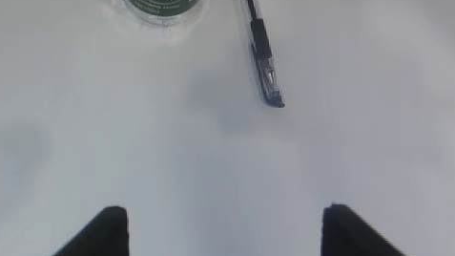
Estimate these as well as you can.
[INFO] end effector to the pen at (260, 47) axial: 24.0 centimeters
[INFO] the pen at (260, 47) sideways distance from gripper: right 2.8 centimeters
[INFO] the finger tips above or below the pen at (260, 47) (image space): below
